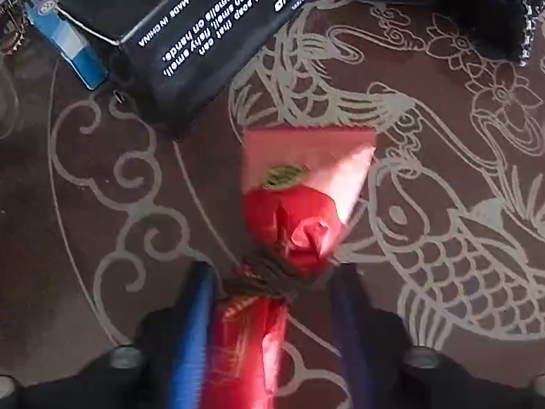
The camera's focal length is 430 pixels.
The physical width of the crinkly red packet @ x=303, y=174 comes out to 3.1 centimeters.
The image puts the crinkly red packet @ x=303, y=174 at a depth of 11.5 centimeters.
